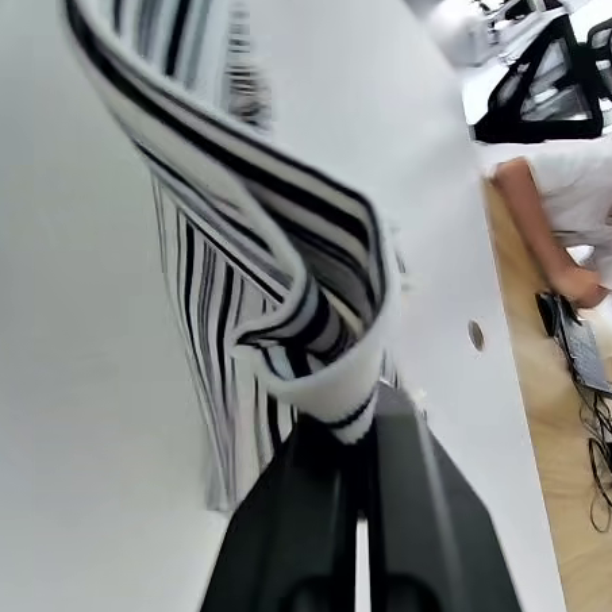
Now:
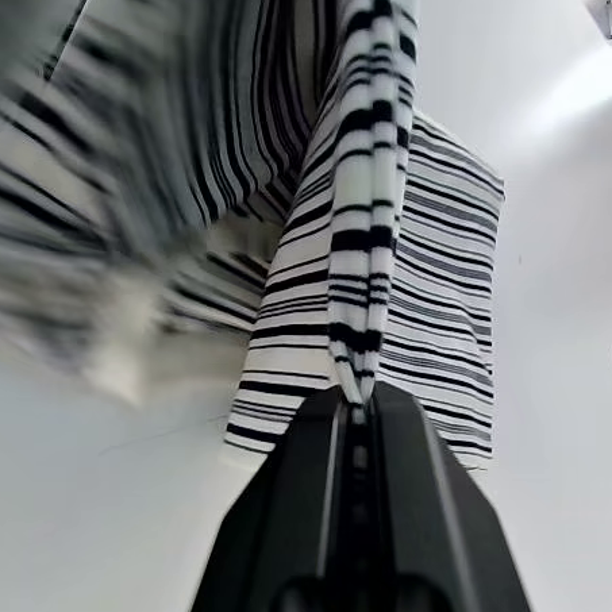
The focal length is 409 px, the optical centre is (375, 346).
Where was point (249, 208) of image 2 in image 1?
moved
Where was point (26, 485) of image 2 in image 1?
out of view
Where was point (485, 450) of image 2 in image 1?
hidden
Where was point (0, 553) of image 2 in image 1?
out of view
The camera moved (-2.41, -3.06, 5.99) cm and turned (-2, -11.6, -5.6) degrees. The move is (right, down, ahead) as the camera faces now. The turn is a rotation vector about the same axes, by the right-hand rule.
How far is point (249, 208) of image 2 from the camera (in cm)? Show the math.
Same point in image 1: it moved, so can't triangulate
Depth by eye ≈ 17.9 cm
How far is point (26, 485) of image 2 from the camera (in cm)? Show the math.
Same point in image 1: out of view, so can't triangulate
Depth by eye ≈ 12.8 cm
